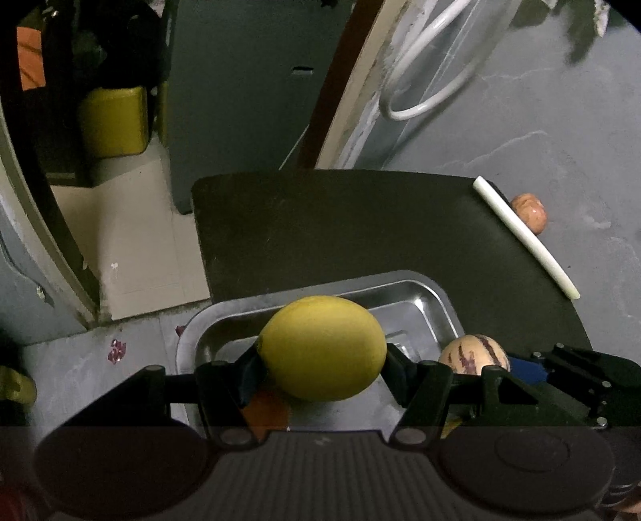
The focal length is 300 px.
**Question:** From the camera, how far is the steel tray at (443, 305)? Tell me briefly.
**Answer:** That's 22.7 cm.

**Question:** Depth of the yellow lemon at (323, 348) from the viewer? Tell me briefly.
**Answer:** Roughly 12.5 cm from the viewpoint.

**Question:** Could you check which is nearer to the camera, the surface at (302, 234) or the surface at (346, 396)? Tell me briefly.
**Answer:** The surface at (346, 396) is nearer the lens.

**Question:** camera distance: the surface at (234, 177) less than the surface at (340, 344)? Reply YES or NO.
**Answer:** NO

